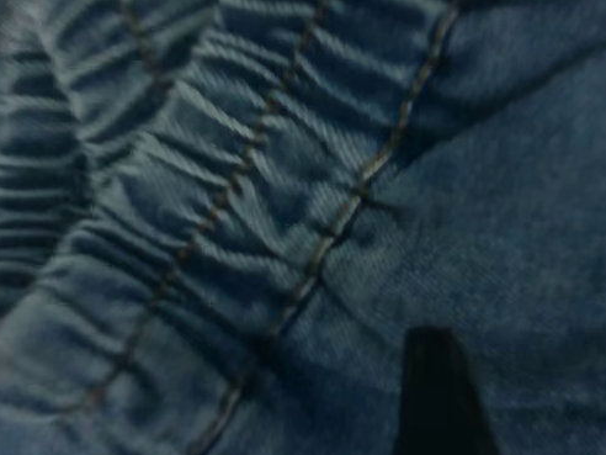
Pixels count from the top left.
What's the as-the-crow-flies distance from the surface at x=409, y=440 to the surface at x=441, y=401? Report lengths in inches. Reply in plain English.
Approximately 0.4 inches.
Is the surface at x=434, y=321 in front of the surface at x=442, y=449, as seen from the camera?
no
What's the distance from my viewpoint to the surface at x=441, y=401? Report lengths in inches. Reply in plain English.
The depth is 3.9 inches.
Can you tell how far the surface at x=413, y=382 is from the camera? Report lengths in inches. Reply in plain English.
I'd say 4.2 inches.
